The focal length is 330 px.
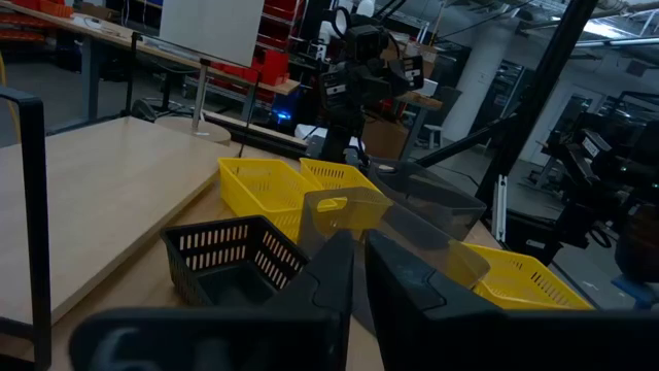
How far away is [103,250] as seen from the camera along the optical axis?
0.282 metres

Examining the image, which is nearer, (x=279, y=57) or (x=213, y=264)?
(x=213, y=264)

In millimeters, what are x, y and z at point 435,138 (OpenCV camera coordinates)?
(1033, -497, 3336)

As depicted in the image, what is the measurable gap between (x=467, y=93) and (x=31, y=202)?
4448 millimetres

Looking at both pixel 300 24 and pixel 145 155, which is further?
pixel 300 24

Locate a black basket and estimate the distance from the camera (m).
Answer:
[232, 258], 0.379 m

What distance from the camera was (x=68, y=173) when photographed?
1.222ft

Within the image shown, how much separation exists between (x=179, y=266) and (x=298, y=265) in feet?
0.380

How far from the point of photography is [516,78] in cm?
391.6

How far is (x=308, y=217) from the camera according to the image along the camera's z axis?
1.251 feet

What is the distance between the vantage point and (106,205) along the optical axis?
340mm

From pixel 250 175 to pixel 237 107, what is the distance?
308.6 centimetres

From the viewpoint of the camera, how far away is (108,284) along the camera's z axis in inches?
12.09

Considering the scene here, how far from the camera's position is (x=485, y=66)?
395.9cm

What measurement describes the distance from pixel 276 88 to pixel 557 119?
3618 mm

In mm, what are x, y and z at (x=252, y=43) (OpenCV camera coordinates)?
(-138, -251, 577)

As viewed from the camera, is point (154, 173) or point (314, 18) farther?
point (314, 18)

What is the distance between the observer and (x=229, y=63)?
558 mm
